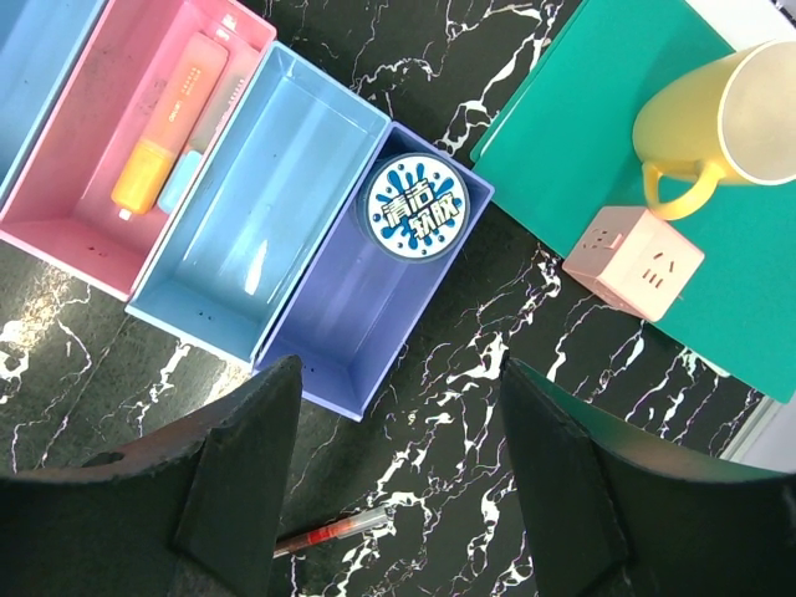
### Is the pink tray at [59, 214] on the gripper's right or left side?
left

### Measure the sideways offset of the round blue-white tin at [413, 210] from the jaws. In centimetres, please.
0.9 to the right

### how far forward must the claw go to be level with the pink tray at [59, 214]
In centimetres, please. Number only.
15.4

